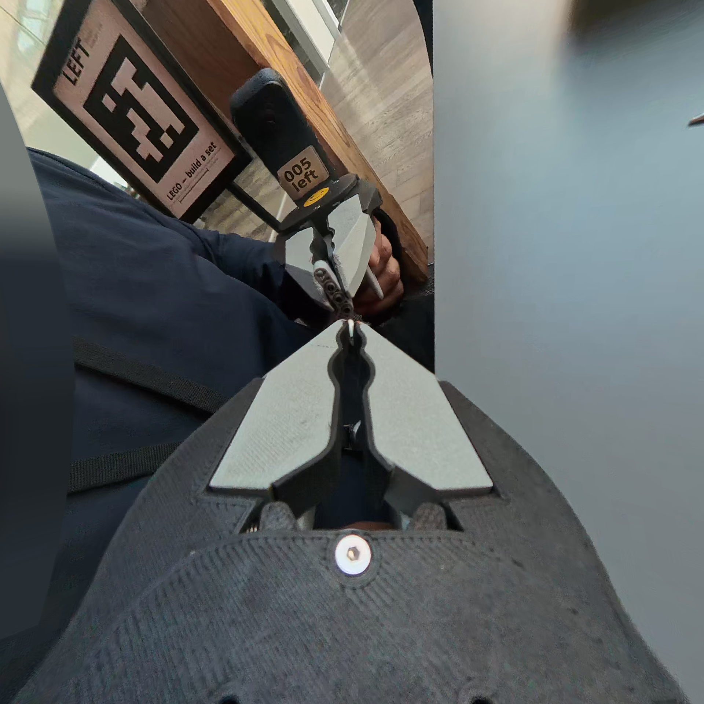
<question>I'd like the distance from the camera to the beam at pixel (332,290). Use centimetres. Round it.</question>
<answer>15cm</answer>
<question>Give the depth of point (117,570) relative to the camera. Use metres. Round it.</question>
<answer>0.05m</answer>
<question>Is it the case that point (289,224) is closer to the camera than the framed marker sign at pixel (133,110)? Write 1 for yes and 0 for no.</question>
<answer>1</answer>
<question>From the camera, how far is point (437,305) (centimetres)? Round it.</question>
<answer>19cm</answer>
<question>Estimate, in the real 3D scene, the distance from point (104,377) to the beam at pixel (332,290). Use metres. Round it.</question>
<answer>0.14m</answer>
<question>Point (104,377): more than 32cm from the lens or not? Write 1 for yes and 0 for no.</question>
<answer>0</answer>
